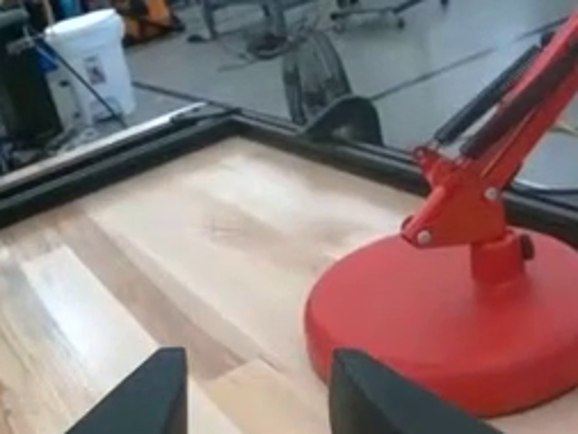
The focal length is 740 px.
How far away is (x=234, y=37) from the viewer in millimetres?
4807

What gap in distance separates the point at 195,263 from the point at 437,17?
446.9cm

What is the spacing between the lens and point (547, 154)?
9.324 ft

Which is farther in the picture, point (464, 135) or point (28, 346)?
point (28, 346)

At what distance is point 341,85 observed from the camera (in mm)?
2753

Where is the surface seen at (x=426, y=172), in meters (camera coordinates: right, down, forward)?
(0.065, -0.021, 0.375)

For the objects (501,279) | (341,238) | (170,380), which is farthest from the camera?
(341,238)

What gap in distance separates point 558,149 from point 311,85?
941 millimetres

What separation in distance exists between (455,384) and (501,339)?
0.031 metres

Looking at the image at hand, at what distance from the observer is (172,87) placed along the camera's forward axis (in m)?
4.422

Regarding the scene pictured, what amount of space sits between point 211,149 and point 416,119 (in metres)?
2.610

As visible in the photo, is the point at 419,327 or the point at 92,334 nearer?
the point at 419,327

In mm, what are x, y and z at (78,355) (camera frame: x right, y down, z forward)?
(-131, 86, 448)

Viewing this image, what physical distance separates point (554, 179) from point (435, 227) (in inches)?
95.41

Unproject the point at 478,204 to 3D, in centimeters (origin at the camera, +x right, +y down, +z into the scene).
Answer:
(8.8, -0.5, 36.8)

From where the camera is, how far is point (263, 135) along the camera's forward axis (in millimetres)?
748

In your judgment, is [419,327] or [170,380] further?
[419,327]

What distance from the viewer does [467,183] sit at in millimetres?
363

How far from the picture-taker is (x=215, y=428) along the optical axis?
0.361 m

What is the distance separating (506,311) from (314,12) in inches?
184.48

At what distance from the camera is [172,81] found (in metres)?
4.490

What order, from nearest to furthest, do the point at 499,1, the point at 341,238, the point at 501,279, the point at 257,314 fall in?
the point at 501,279 → the point at 257,314 → the point at 341,238 → the point at 499,1

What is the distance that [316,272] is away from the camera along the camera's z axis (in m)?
0.487
